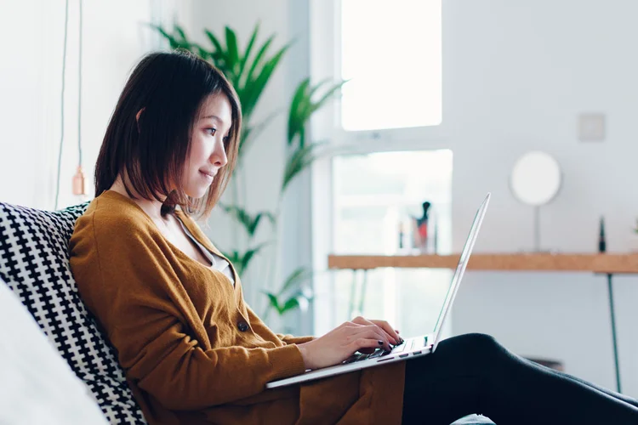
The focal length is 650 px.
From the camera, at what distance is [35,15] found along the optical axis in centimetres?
206

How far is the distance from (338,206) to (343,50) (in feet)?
2.39

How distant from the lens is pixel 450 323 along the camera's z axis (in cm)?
281

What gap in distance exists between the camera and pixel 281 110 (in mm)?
2965

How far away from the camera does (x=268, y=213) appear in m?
2.79

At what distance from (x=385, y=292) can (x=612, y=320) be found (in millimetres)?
959

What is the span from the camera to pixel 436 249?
2.62 m

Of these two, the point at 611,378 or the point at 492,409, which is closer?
the point at 492,409

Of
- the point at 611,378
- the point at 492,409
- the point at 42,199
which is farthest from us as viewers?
the point at 611,378

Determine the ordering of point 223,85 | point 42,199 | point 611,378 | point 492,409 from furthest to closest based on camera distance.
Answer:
point 611,378
point 42,199
point 223,85
point 492,409

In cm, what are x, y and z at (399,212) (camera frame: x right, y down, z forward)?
(36, 0, 290)

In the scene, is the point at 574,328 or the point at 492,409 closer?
the point at 492,409

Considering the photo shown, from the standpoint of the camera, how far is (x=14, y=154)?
6.47 feet

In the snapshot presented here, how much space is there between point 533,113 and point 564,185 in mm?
319

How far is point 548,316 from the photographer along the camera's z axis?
8.55ft

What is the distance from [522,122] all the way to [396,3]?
811 millimetres

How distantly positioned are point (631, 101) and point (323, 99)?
1.21 m

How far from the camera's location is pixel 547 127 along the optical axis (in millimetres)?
2613

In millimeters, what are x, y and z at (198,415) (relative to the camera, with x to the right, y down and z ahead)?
(-210, 354, 1128)

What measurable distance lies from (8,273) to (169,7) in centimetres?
216

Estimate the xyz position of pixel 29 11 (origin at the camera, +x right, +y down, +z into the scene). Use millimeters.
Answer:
(-913, -634, 2037)

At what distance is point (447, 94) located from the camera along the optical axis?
2.77 metres
